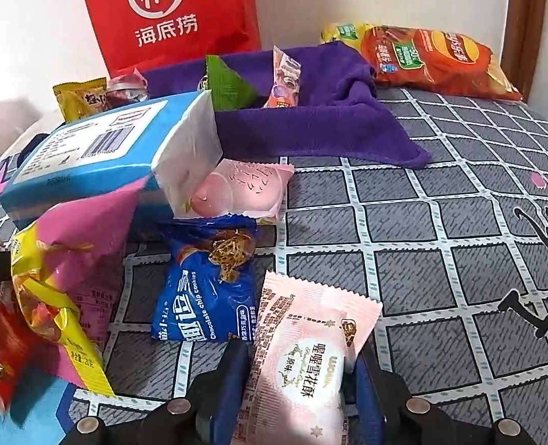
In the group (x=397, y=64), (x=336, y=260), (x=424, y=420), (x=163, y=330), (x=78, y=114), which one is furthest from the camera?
(x=397, y=64)

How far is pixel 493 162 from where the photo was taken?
19.6cm

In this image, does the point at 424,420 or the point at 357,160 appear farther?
the point at 357,160

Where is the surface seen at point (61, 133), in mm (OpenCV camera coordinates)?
(-167, -76, 198)

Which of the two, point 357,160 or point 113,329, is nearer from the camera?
point 113,329

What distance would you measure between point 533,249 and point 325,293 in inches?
5.24

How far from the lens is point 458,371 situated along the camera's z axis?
9.8 cm

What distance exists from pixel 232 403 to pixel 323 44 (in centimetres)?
38.9

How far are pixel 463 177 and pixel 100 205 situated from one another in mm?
212

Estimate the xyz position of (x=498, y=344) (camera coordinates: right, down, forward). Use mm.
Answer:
(97, 50, 102)

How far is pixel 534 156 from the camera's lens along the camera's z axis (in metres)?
0.21

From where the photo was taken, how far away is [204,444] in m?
0.06

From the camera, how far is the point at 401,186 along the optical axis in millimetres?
186

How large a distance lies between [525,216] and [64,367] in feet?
0.91

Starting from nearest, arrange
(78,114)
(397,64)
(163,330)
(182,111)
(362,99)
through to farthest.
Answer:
1. (163,330)
2. (182,111)
3. (362,99)
4. (78,114)
5. (397,64)

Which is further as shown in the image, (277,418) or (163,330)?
(163,330)

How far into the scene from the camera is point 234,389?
0.09m

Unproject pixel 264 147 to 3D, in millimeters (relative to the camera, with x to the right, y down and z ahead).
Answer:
(-8, -55, 222)

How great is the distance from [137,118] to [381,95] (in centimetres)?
23.8

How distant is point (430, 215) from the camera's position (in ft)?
0.53

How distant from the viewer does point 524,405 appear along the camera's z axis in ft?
0.26

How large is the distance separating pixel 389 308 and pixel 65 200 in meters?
0.19

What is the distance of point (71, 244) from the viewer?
10.7 cm
